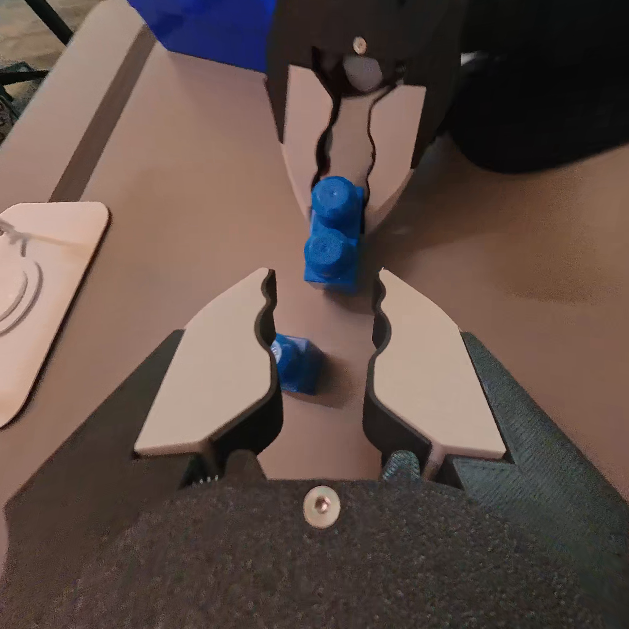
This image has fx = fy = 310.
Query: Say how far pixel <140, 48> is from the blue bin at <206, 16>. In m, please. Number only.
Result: 0.200
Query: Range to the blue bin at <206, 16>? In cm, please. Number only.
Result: 30.1
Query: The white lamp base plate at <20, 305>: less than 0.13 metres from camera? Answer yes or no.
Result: No
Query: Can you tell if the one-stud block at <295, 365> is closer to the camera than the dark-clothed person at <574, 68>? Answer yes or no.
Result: Yes
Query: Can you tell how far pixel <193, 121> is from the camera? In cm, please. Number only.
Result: 34.1
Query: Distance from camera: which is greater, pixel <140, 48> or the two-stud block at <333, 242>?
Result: pixel <140, 48>
